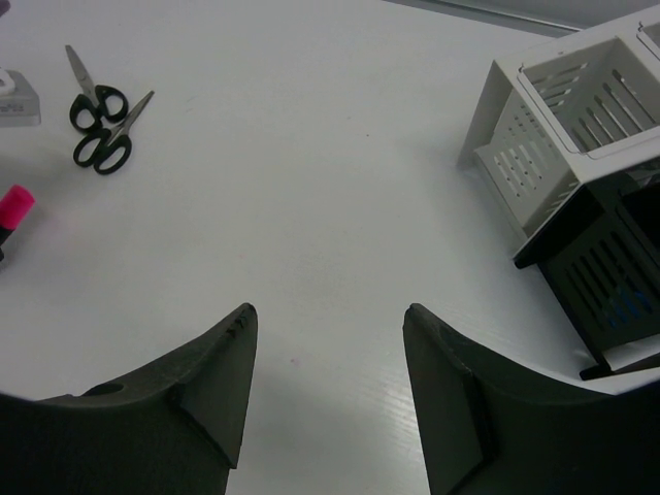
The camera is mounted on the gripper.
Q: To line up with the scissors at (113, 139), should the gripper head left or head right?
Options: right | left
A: left
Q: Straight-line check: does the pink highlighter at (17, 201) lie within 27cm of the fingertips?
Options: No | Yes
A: No
